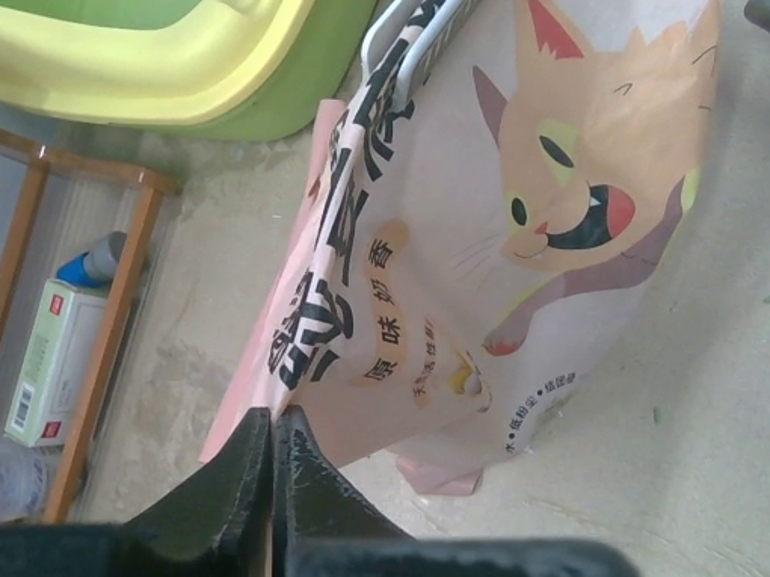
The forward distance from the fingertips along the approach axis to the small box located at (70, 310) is 18.9 cm.
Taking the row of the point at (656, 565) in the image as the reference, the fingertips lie above it.
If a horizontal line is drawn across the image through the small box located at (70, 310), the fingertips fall below it.
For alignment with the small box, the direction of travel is left.
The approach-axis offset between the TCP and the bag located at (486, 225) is 5.2 cm.
